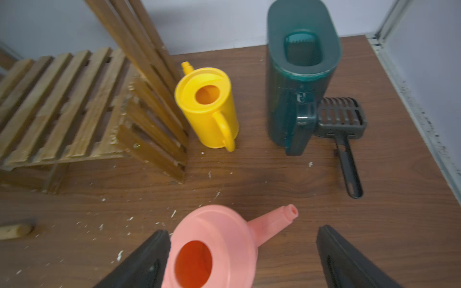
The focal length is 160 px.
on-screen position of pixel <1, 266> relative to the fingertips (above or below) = below
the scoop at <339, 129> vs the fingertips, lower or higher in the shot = higher
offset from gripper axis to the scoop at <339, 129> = right by 7 inches and down by 1 inch
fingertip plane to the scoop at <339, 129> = 9 inches
